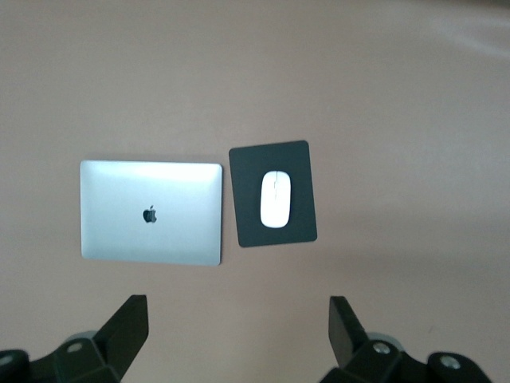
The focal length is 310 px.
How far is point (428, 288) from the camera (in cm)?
63.2
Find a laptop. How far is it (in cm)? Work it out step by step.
Location: (149, 211)
Opposite edges: (81, 210), (221, 214)
Size in pixels = sqrt((221 - 81)**2 + (214 - 210)**2) = 140 px
True size ~ 30.4 cm
Depth = focal length * true size / size in pixels = 310 * 30.4 / 140 = 67.3 cm
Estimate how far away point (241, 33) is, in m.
0.619
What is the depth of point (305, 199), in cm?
63.3
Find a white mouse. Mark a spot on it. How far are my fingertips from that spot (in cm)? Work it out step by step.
Where the fingertips would meet: at (238, 311), depth ~ 16.4 cm
White mouse: at (275, 195), depth ~ 61.6 cm
Ahead = object depth - fingertip depth = 61.6 - 16.4 = 45.2 cm
Right of the fingertips ~ 4.6 cm
Down from the fingertips ~ -6.0 cm
Straight-line distance = sqrt(ahead**2 + right**2 + down**2) = sqrt(45.2**2 + 4.6**2 + (-6.0)**2) = 45.8 cm
